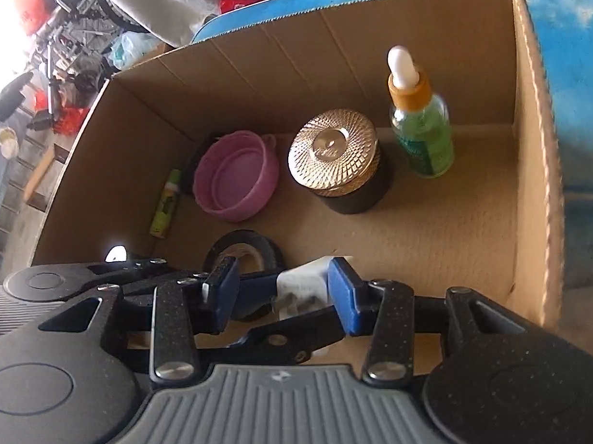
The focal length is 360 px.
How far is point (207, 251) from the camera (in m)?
0.300
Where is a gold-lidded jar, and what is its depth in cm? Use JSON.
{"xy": [336, 157], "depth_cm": 22.1}
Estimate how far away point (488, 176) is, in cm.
20.9
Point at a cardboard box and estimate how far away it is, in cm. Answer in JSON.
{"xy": [483, 227], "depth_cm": 19.9}
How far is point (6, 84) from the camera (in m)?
1.394
